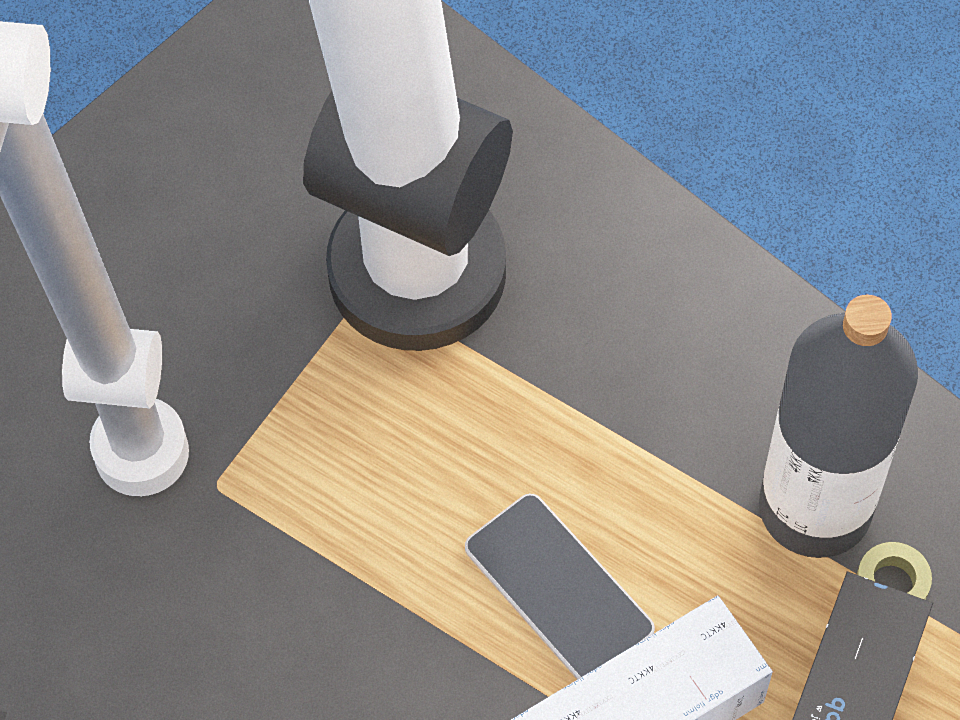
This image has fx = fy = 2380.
Report the depth value at the phone at pixel x=557, y=586.
About 1.80 metres.
Estimate depth: the bottle at pixel x=837, y=429.
Roughly 1.62 metres from the viewpoint.
Check whether the distance from the camera to pixel x=0, y=329 is below 0.9 metres. Answer yes or no.
No.
Give an estimate of the distance between pixel x=680, y=677 and the bottle at pixel x=837, y=429.
Around 0.22 metres, point to point.
Please compute the straight-line distance between the phone at pixel x=557, y=586 and pixel x=56, y=665.
Best guess: 0.38 metres.
